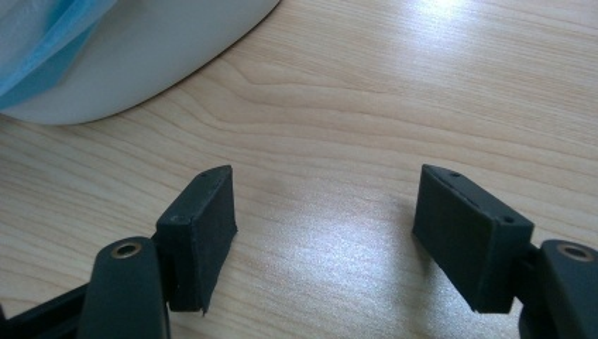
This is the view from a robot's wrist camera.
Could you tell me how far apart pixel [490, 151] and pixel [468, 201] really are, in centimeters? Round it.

roughly 7 cm

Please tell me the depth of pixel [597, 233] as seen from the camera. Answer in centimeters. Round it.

roughly 11 cm

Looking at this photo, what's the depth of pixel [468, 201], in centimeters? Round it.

roughly 7 cm

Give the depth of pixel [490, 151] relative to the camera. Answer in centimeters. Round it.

roughly 12 cm

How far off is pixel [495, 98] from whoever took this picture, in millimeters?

roughly 137 mm

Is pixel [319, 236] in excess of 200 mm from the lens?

no

